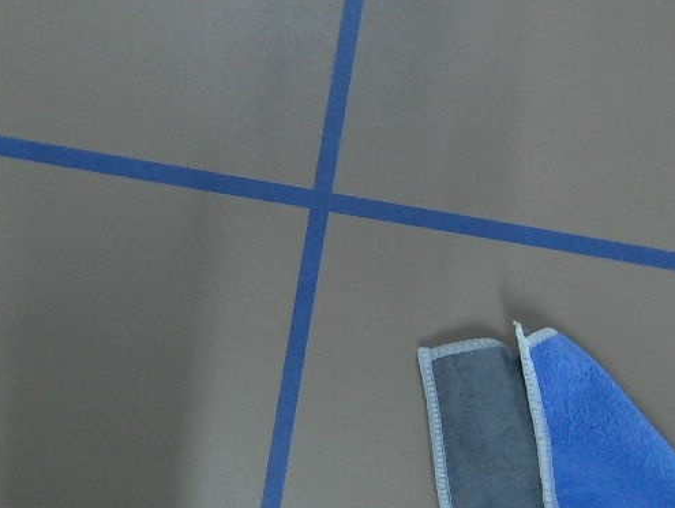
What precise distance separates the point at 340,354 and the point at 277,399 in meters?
0.040

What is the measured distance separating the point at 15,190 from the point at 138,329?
0.311 feet

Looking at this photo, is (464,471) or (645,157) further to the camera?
(645,157)

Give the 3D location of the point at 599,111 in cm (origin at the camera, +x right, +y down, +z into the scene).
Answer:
(14.4, -7.8, 35.4)

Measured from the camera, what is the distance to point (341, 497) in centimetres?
32.7

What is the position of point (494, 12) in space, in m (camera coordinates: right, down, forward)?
(0.085, -0.131, 0.351)

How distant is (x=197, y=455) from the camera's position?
12.63 inches

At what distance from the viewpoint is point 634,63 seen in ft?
1.173

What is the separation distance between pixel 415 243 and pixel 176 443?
0.163 meters

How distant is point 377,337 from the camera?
33.4 cm

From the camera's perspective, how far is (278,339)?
329mm

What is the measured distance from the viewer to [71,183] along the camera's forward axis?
0.323 metres

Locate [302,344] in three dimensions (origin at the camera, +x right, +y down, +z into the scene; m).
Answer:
(-0.019, 0.048, 0.330)

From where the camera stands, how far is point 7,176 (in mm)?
320

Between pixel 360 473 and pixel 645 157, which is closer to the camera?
pixel 360 473

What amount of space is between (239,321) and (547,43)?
226mm

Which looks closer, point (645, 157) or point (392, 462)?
point (392, 462)

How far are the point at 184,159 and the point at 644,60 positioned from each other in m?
0.258

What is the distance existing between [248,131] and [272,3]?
70mm

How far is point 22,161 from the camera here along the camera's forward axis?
32.1 centimetres

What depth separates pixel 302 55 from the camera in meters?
0.339
